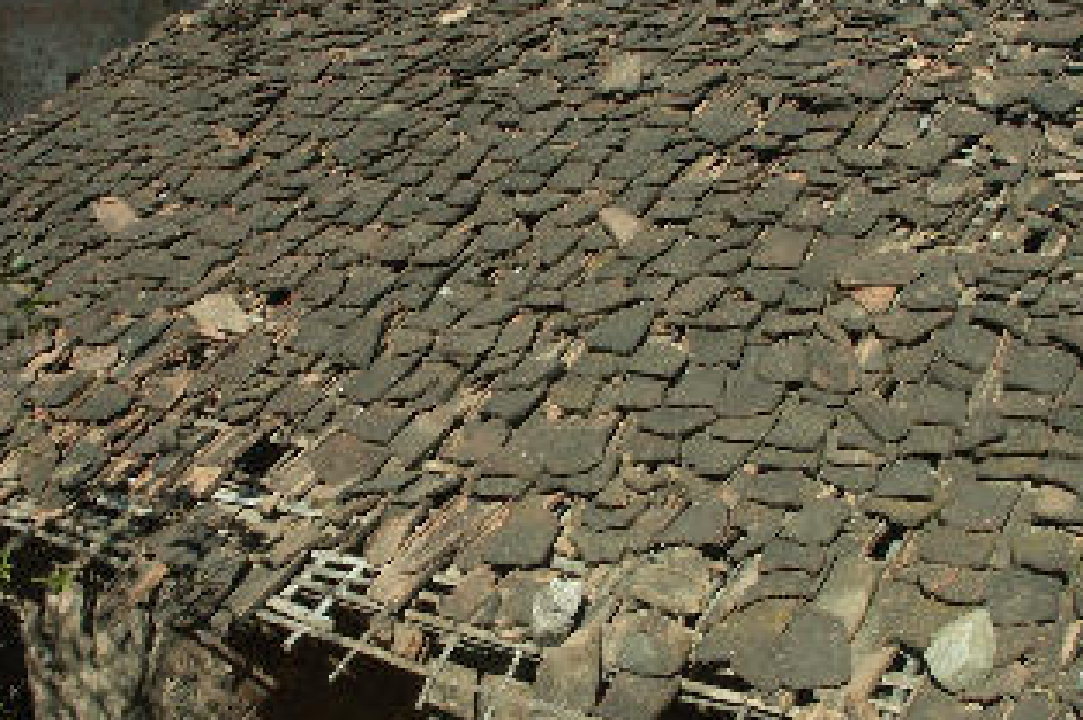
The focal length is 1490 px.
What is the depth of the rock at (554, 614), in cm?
614.1
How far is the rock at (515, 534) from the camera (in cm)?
657.2
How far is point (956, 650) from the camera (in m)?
5.411
